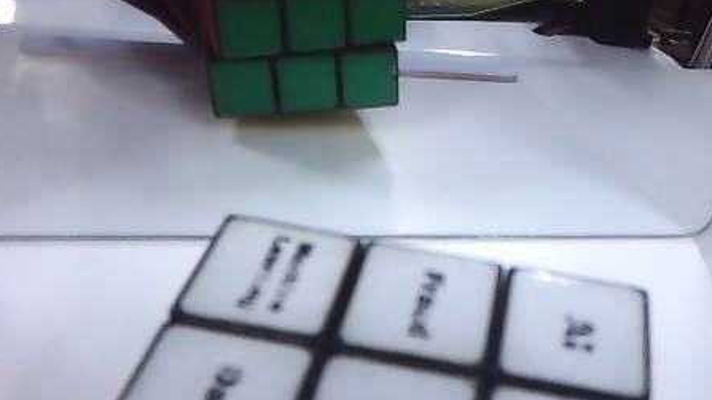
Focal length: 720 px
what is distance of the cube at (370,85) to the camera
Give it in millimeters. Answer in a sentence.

Looking through the camera, the cube at (370,85) is about 217 mm away.

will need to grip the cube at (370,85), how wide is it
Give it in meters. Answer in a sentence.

The real-world width of the cube at (370,85) is close to 0.016 m.

